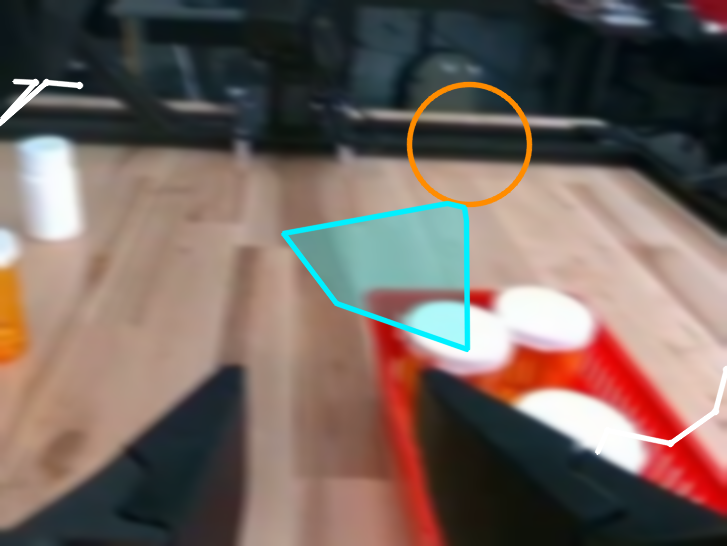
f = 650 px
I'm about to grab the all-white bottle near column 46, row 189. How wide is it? approx. 3.8 centimetres
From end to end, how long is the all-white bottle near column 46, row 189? approx. 7.6 centimetres
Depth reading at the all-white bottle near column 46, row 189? approx. 46.9 centimetres
